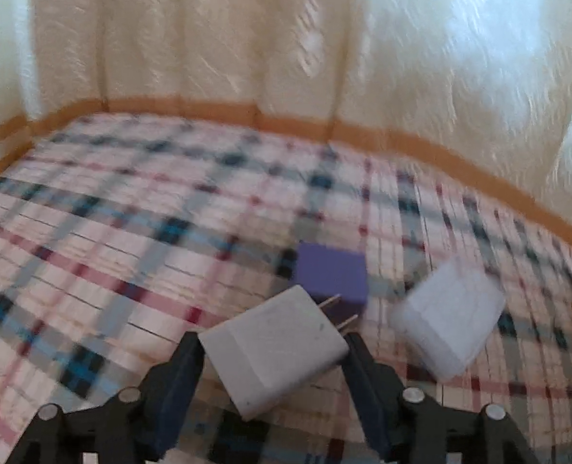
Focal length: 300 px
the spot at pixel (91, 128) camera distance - 31.3 centimetres
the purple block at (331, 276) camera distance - 14.9 centimetres
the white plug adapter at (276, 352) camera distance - 9.9 centimetres
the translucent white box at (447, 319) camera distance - 13.7 centimetres
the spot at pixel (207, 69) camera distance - 29.5 centimetres
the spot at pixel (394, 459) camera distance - 5.7 centimetres
